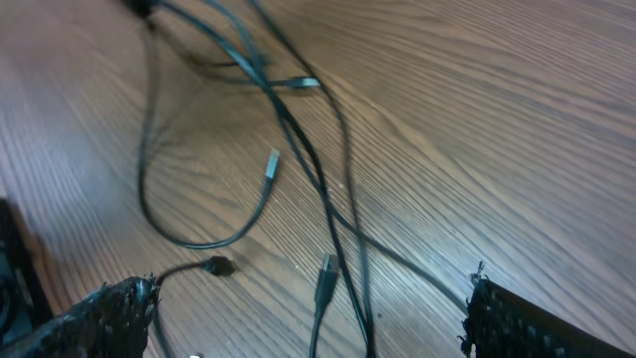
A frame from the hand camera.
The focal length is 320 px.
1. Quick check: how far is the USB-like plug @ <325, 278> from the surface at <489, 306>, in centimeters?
The straight-line distance between the USB-like plug @ <325, 278> and the surface at <489, 306> is 18.9 cm.
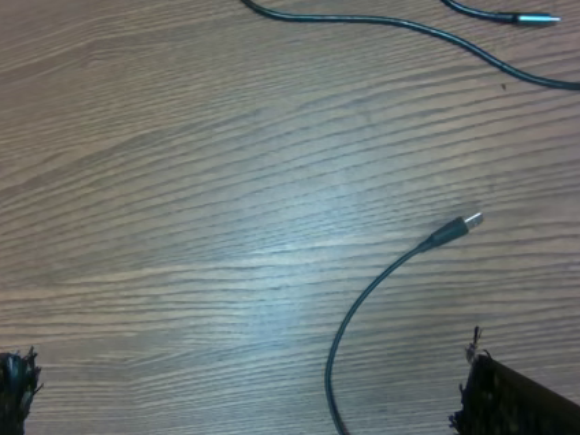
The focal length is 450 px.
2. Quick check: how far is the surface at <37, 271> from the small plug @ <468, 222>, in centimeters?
The straight-line distance between the surface at <37, 271> and the small plug @ <468, 222> is 36.9 cm.
